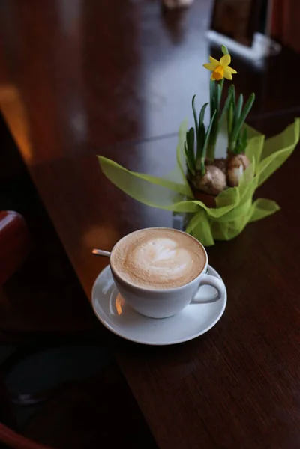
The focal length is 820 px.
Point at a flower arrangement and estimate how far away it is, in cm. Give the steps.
Location: (212, 174)
Edge pixels: (176, 212), (254, 95)
Span in pixels = sqrt((254 - 176)**2 + (212 - 95)**2) = 141 px
Real span ~ 18.1 cm
Distance from the camera = focal length * real span / span in pixels = 820 * 18.1 / 141 = 105.3 cm
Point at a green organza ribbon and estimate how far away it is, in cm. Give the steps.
Location: (226, 200)
Edge pixels: (116, 185), (289, 156)
Span in pixels = sqrt((289 - 116)**2 + (185 - 156)**2) = 175 px
Real span ~ 23.0 cm
Distance from the camera = focal length * real span / span in pixels = 820 * 23.0 / 175 = 107.8 cm
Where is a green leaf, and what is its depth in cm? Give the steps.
Location: (242, 117)
Edge pixels: (232, 141), (253, 93)
Span in pixels = sqrt((253 - 232)**2 + (141 - 93)**2) = 52 px
Real span ~ 6.6 cm
Distance from the camera = focal length * real span / span in pixels = 820 * 6.6 / 52 = 104.1 cm
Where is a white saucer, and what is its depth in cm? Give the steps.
Location: (153, 326)
Edge pixels: (93, 307), (216, 322)
Span in pixels = sqrt((216 - 93)**2 + (322 - 307)**2) = 124 px
Real span ~ 14.3 cm
Distance from the camera = focal length * real span / span in pixels = 820 * 14.3 / 124 = 94.6 cm
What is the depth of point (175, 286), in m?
0.907
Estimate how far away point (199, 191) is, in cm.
104.9
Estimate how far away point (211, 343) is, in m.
0.932
